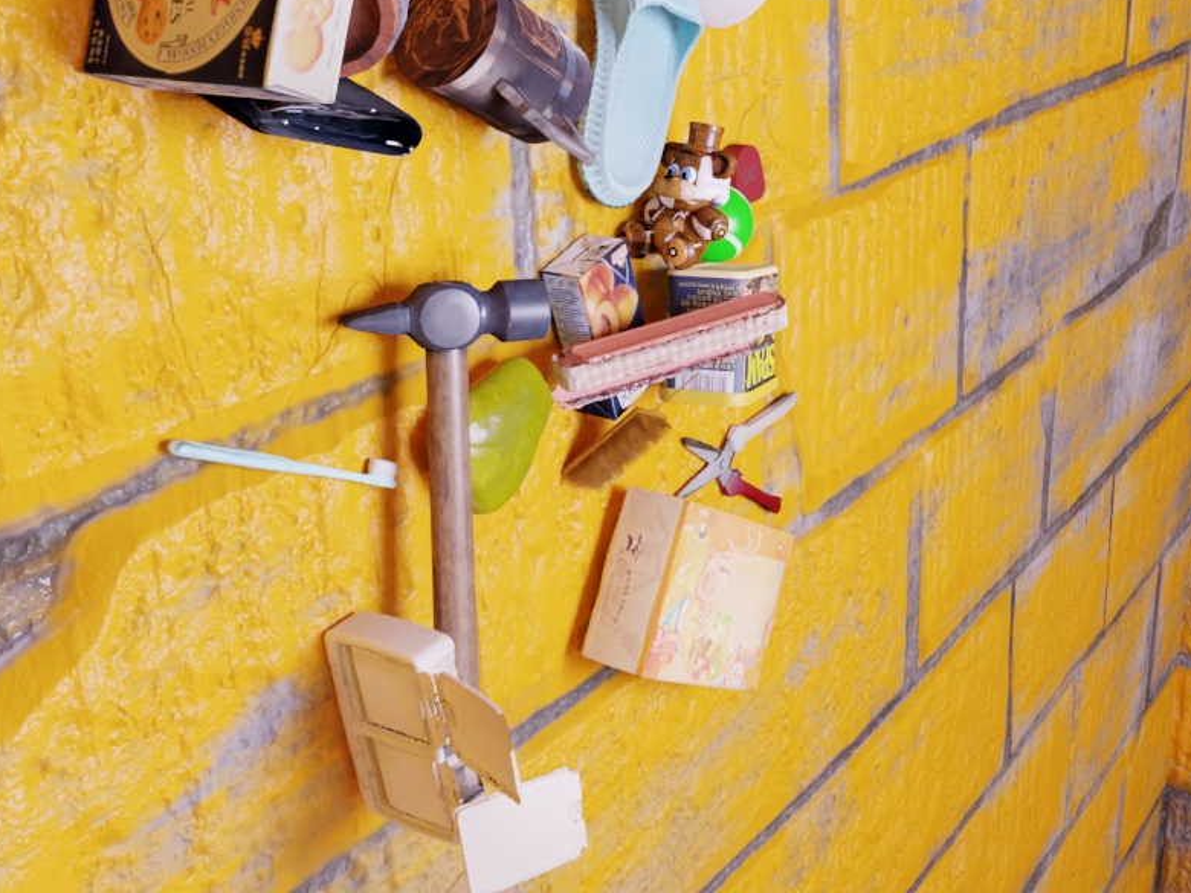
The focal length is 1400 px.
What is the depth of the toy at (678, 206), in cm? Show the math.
Edge pixels: (710, 124), (639, 258)
Actual size ≈ 11.7 cm
Size in pixels = √((710 − 639)² + (258 − 124)²) = 152 px
Depth = focal length × actual size ÷ size in pixels = 1400 × 11.7 ÷ 152 = 107.8 cm
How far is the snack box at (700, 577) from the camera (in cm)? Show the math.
Edge pixels: (710, 506), (663, 681)
Actual size ≈ 15.3 cm
Size in pixels = √((710 − 663)² + (681 − 506)²) = 181 px
Depth = focal length × actual size ÷ size in pixels = 1400 × 15.3 ÷ 181 = 118.3 cm
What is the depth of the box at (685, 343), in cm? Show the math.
Edge pixels: (557, 386), (787, 308)
Actual size ≈ 17.7 cm
Size in pixels = √((787 − 557)² + (386 − 308)²) = 243 px
Depth = focal length × actual size ÷ size in pixels = 1400 × 17.7 ÷ 243 = 102.0 cm
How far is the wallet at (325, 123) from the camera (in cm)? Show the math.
Edge pixels: (202, 96), (422, 133)
Actual size ≈ 12.1 cm
Size in pixels = √((422 − 202)² + (133 − 96)²) = 223 px
Depth = focal length × actual size ÷ size in pixels = 1400 × 12.1 ÷ 223 = 76.0 cm
